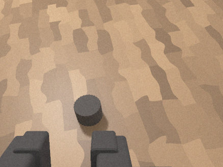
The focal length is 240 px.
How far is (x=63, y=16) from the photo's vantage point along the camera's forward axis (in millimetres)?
459

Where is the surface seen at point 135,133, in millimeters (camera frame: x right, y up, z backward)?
(27, -57, -276)

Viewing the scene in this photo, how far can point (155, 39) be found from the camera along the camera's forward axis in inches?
15.36

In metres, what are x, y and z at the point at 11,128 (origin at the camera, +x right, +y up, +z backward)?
(-0.124, -0.056, -0.294)

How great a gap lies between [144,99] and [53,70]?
0.471 feet

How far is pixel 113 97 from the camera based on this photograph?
315 millimetres

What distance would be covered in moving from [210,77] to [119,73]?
12.1 cm

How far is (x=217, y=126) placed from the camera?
27.4cm

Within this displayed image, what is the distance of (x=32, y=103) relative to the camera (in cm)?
31.8

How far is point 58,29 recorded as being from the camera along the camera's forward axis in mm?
431

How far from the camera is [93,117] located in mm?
277

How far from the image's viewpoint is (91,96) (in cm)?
29.2

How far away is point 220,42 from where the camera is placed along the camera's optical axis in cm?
37.2

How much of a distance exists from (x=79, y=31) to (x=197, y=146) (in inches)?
10.58

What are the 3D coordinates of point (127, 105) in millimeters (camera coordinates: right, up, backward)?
(21, -28, -304)
